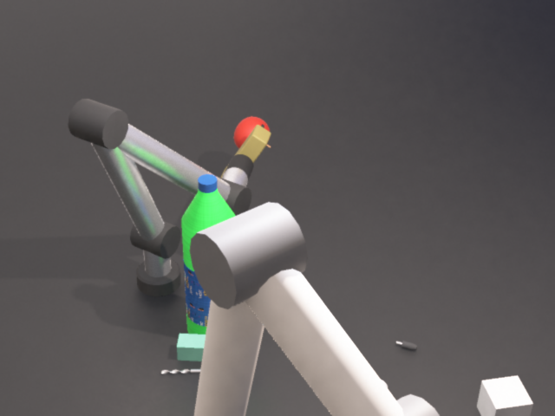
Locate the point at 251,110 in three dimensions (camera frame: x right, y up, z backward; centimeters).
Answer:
(-6.4, 23.7, -227.1)

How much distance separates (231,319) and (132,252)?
92.2 centimetres

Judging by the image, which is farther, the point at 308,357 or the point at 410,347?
the point at 410,347

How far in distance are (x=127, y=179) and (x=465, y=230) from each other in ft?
2.41

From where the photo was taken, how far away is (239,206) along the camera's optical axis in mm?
1671

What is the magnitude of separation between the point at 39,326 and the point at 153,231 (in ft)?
0.86

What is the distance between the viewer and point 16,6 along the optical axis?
275.1 centimetres

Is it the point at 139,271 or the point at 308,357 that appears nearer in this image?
the point at 308,357

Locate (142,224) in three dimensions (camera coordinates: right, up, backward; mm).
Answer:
(-231, -29, -1603)

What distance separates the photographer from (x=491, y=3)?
111.11 inches

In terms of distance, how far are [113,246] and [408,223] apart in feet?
1.95

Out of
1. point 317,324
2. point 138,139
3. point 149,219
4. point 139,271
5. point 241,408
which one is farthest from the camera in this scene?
point 139,271

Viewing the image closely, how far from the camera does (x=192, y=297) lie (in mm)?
1561

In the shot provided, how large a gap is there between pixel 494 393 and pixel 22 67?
5.097ft

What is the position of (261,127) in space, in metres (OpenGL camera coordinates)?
(-0.031, 0.153, -1.789)

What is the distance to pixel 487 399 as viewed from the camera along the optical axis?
1451 mm

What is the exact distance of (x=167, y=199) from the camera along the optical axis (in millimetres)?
1959

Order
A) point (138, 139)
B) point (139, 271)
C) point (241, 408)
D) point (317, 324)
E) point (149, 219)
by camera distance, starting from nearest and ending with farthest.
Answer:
point (317, 324), point (241, 408), point (138, 139), point (149, 219), point (139, 271)

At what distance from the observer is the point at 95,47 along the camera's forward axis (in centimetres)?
254.0

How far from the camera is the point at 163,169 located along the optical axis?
5.007 ft

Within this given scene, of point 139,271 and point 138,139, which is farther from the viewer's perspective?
point 139,271

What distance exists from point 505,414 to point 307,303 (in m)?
0.68

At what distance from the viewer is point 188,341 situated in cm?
156.9
